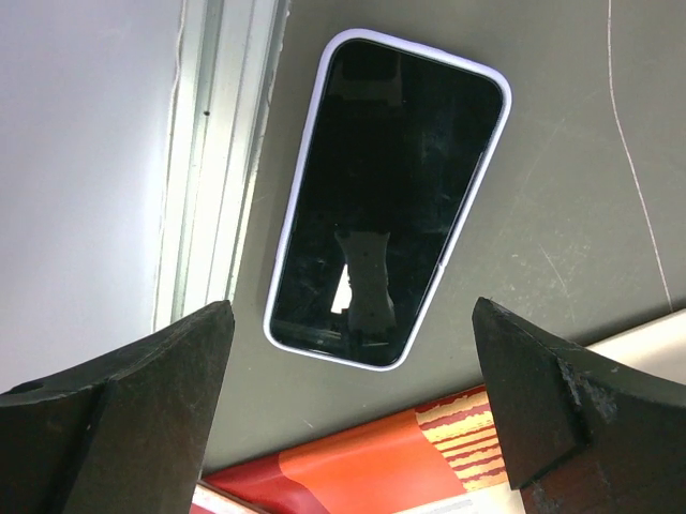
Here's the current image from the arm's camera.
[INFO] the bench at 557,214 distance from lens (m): 0.188
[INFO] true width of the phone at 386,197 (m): 0.074
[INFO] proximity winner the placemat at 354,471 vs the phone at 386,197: phone
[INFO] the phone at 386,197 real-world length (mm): 150
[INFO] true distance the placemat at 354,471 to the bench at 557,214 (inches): 7.5
